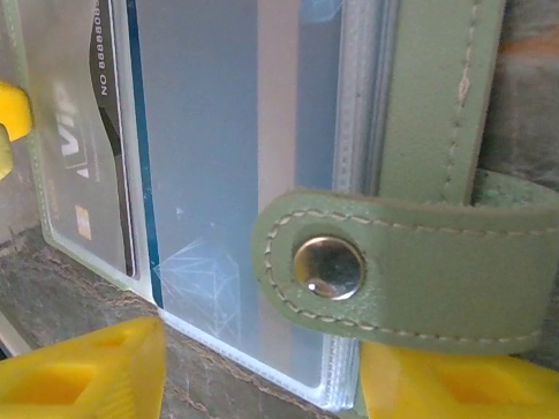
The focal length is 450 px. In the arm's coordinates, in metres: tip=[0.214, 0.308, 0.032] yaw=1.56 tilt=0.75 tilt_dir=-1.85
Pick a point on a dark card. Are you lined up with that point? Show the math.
Dark card: pixel (80, 151)
Going straight down, the gripper lands at: (281, 327)
Error right in the picture ≈ -0.080 m
Error up in the picture ≈ 0.026 m
Picture right, in the arm's axes = (cos(yaw), sin(yaw)) = (cos(1.56), sin(1.56)) = (0.011, 1.000)
Picture up, in the arm's axes = (-sin(yaw), cos(yaw)) = (-1.000, 0.011)
Move = error right × picture right + error up × picture up = -0.080 × (0.011, 1.000) + 0.026 × (-1.000, 0.011) = (-0.027, -0.080) m
New position = tip + move = (0.214, 0.308) + (-0.027, -0.080) = (0.187, 0.228) m
Length of the move = √((-0.027)² + (-0.080)²) = 0.084 m
Lined up (within 0.02 m)? 0.084 ≥ 0.02, so no
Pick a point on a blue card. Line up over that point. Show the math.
Blue card: pixel (236, 117)
Going straight down, the gripper lands at: (281, 327)
Error right in the picture ≈ -0.009 m
Error up in the picture ≈ 0.045 m
Picture right, in the arm's axes = (cos(yaw), sin(yaw)) = (cos(1.56), sin(1.56)) = (0.011, 1.000)
Picture up, in the arm's axes = (-sin(yaw), cos(yaw)) = (-1.000, 0.011)
Move = error right × picture right + error up × picture up = -0.009 × (0.011, 1.000) + 0.045 × (-1.000, 0.011) = (-0.045, -0.009) m
New position = tip + move = (0.214, 0.308) + (-0.045, -0.009) = (0.169, 0.299) m
Length of the move = √((-0.045)² + (-0.009)²) = 0.046 m
Lined up before moving (within 0.02 m)? 0.046 ≥ 0.02, so no
